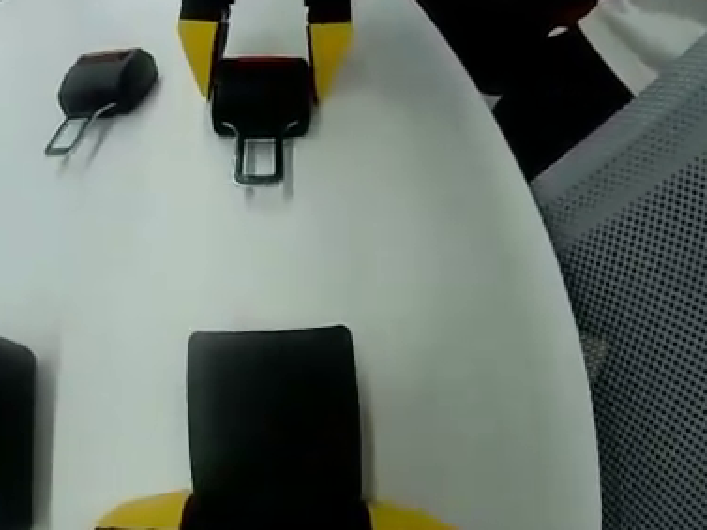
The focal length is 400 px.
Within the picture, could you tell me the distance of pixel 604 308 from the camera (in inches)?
6.86

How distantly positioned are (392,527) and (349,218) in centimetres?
12.2

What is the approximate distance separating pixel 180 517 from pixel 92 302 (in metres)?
0.097

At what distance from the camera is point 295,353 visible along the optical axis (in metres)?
0.102

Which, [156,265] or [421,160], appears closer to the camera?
[156,265]

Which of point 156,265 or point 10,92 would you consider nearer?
point 156,265

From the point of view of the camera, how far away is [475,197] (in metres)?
0.190

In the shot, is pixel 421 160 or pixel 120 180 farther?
pixel 421 160

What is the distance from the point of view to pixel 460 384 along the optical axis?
0.142 meters

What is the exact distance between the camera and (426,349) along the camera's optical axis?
14.6cm

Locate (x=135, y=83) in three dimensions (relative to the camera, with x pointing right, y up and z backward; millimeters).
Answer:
(-116, 109, -185)

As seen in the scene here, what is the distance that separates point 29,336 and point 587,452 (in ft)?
0.789

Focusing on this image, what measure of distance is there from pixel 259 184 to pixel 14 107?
0.653 ft

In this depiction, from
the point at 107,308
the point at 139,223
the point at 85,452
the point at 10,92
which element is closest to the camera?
the point at 85,452

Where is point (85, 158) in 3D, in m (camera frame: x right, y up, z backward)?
(-0.133, 0.060, -0.165)

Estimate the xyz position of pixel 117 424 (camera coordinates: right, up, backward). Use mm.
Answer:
(-80, -55, -111)

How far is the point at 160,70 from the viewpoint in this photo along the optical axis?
0.208 meters

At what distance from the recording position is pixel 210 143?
7.08 inches

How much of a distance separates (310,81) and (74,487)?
0.210 metres

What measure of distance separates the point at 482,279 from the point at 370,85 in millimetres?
133

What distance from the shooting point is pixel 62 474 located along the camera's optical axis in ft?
0.317

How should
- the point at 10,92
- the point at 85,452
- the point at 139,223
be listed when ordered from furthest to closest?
the point at 10,92
the point at 139,223
the point at 85,452

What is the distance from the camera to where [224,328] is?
0.136m
